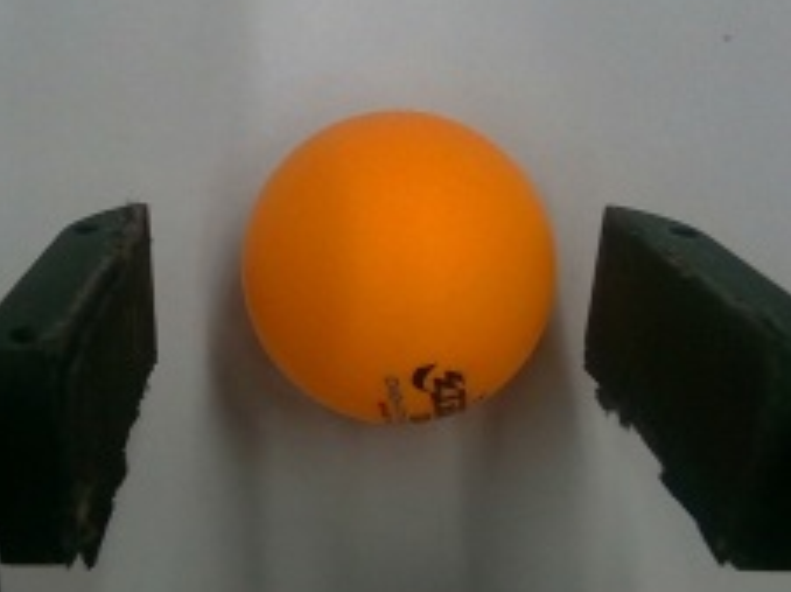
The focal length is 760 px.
Q1. What's the grasp width for the orange ball? (Unit: cm) Use a full sentence.
A1. The orange ball measures 3.9 cm across.

Q2. Give the depth of the orange ball relative to the camera. (Unit: cm) Use a full sentence.
A2. The distance from the camera to the orange ball is 8.7 cm.

